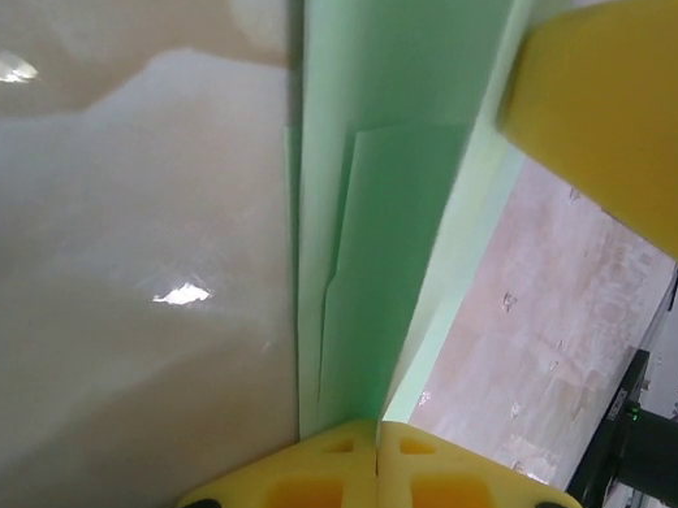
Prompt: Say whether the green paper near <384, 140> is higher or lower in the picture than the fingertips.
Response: higher

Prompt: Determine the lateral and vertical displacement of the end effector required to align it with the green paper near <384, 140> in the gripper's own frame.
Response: 0.1 centimeters to the right, then 5.6 centimeters up

